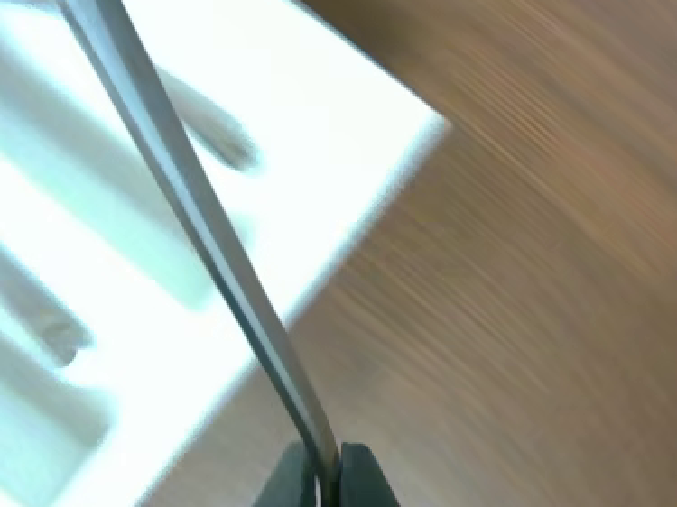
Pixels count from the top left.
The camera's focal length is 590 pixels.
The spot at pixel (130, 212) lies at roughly 10.3 inches from the camera.
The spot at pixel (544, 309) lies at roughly 10.5 inches from the camera.
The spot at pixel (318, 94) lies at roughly 8.7 inches from the camera.
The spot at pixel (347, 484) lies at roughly 3.0 inches from the camera.
